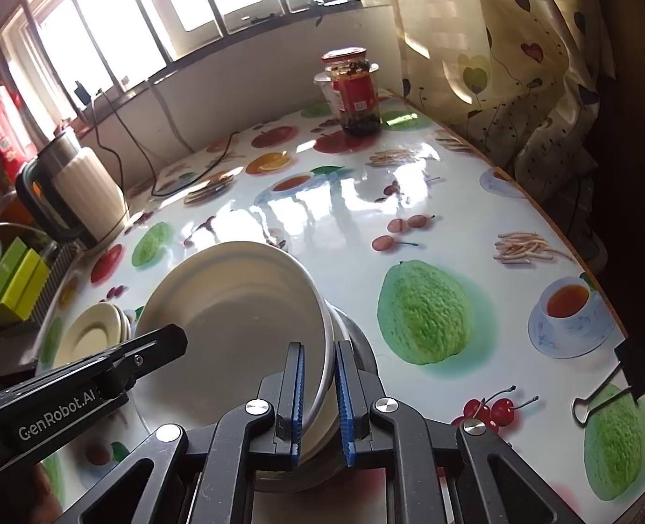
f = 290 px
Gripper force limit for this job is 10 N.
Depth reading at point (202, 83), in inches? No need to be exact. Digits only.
20
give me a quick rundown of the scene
A black gripper is reaching over a table covered with a shiny cloth printed with fruit and teacups, with large pale bowls near the jaws. A jar with a red label stands toward the back, and an electric kettle and some small stacked plates are on the left. There's a window along the back and a heart-patterned curtain on the right.
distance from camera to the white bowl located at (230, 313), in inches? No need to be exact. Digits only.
6
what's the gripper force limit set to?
The gripper force limit is 10 N.
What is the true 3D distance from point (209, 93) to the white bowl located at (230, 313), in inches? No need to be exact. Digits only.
23
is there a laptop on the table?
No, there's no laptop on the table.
